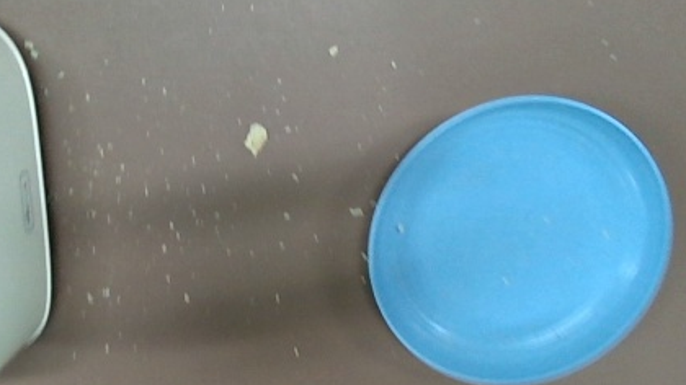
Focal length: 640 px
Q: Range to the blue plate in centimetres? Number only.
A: 43
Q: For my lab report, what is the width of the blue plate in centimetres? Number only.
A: 20
